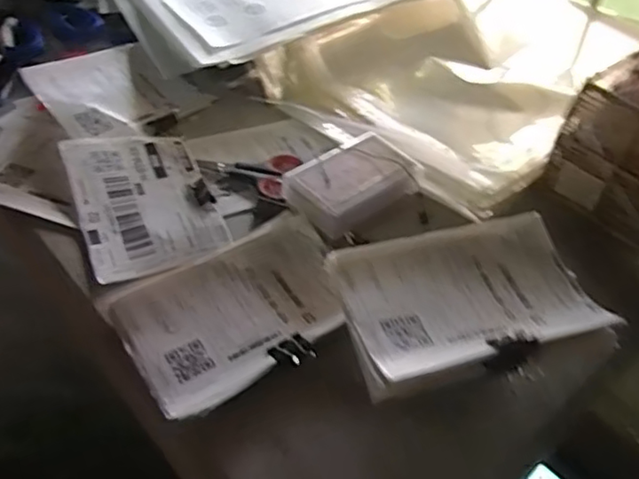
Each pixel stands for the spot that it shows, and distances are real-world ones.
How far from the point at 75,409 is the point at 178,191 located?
238mm

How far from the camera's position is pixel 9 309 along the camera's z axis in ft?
1.809

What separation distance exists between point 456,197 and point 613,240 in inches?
5.12

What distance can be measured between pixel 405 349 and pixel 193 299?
6.03 inches

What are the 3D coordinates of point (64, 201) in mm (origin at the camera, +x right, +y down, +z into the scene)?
(-200, -29, 489)

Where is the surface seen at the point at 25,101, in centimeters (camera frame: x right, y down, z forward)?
(-26.8, -12.6, 56.9)

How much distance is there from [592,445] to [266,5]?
0.588 metres

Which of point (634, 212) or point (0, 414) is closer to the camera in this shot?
point (634, 212)

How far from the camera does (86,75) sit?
1.842ft

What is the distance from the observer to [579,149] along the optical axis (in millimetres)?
500

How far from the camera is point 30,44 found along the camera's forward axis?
0.595m

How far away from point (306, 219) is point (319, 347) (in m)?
0.110

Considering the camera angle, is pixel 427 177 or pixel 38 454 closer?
pixel 427 177

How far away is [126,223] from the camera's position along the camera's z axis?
18.85 inches

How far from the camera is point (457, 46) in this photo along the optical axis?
75.5 cm

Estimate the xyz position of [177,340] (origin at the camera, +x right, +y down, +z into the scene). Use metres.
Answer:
(-0.092, 0.066, 0.407)

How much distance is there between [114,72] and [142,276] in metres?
0.237

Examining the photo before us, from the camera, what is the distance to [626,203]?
0.485 meters

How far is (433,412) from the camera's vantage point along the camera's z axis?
36.7 centimetres

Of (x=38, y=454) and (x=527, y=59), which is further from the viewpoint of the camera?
(x=527, y=59)

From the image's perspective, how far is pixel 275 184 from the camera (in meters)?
0.514

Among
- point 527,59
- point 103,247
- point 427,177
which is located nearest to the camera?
point 103,247

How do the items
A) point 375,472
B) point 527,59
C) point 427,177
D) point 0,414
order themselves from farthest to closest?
point 527,59, point 0,414, point 427,177, point 375,472
